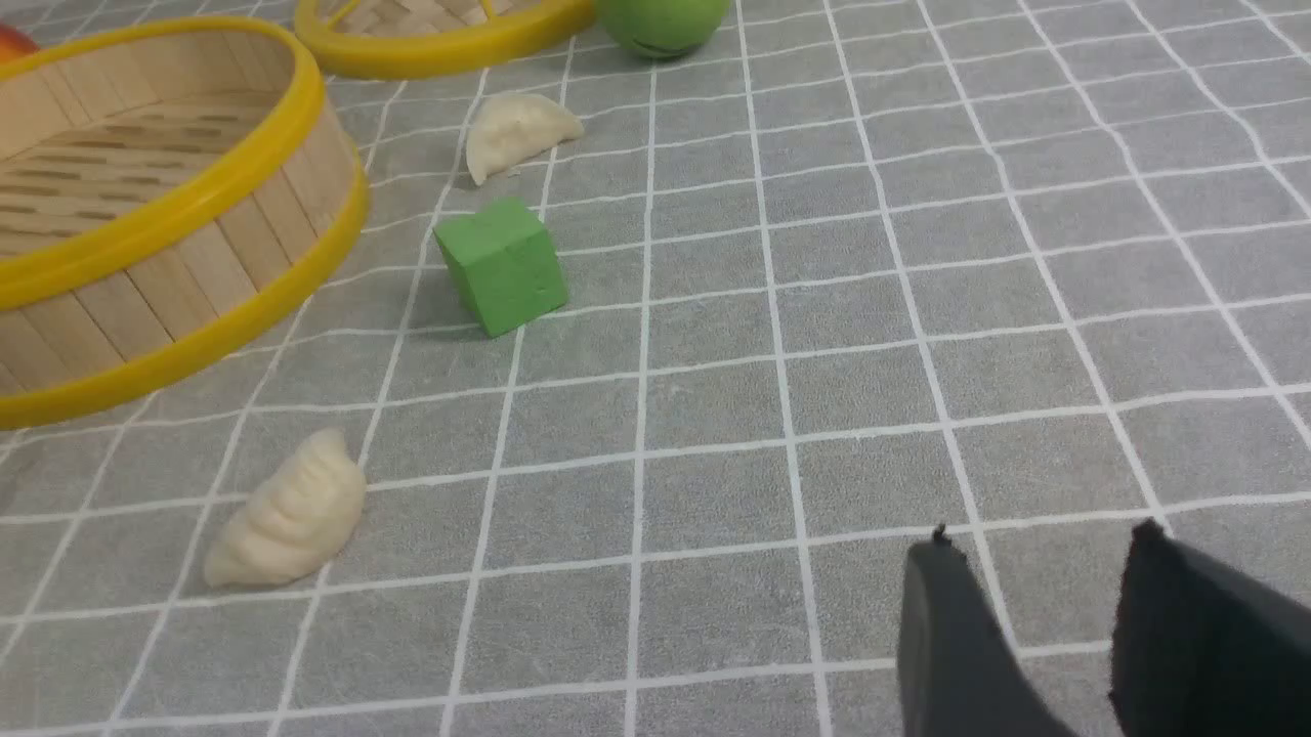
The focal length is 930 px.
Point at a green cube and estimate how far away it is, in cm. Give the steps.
Location: (498, 252)
Edge pixels: (481, 211), (528, 321)
Span in the image = √((528 - 481)² + (321 - 211)²) = 120 px
True span ≈ 4.5 cm
Distance = focal length × true span / span in the image = 930 × 4.5 / 120 = 34.9 cm
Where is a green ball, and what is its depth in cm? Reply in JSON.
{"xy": [658, 32], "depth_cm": 49.9}
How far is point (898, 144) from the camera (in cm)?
41.3
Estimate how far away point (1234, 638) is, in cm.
8.7
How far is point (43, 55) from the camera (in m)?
0.458
